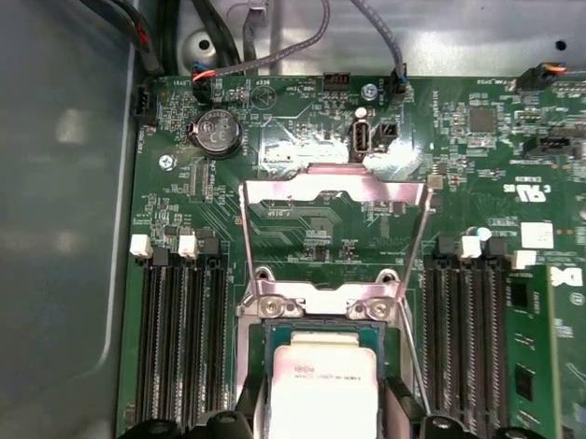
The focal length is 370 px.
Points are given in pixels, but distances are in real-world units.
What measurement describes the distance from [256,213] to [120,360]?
0.090m

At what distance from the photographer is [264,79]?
7.03 inches

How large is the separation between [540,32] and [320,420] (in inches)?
8.53

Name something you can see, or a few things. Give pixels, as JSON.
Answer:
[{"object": "cover", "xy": [333, 190]}]

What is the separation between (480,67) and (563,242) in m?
0.095

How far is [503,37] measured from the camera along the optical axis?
0.626 ft

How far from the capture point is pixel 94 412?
0.486 feet

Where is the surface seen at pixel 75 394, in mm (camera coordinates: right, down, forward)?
(-82, 66, 136)

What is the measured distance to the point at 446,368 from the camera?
15.5cm

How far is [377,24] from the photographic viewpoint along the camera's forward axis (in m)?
0.122

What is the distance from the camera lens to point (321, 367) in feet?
0.490

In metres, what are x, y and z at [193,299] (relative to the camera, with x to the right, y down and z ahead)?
(-0.044, 0.035, 0.163)

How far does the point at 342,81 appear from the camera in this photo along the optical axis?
0.173 metres

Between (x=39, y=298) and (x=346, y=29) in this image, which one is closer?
(x=39, y=298)

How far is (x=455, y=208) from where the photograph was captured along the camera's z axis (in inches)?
6.56

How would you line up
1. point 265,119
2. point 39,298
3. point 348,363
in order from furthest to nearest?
point 265,119 > point 348,363 > point 39,298

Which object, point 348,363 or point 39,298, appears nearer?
point 39,298

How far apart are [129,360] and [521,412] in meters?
0.163
